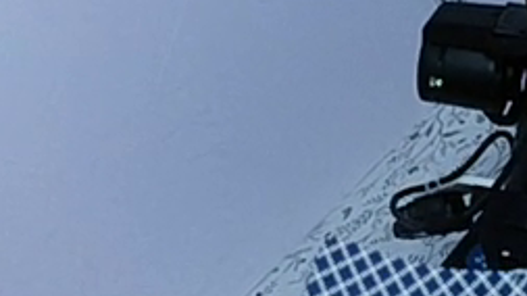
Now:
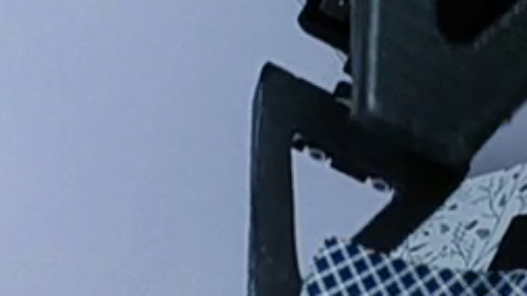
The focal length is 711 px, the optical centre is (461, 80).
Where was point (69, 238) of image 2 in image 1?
[104, 71]
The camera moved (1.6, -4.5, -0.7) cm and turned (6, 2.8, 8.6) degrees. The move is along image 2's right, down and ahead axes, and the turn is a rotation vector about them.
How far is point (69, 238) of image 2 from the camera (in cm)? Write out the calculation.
In image 1: (104, 71)
Lens distortion: too large to triangulate
Depth ≈ 62.2 cm
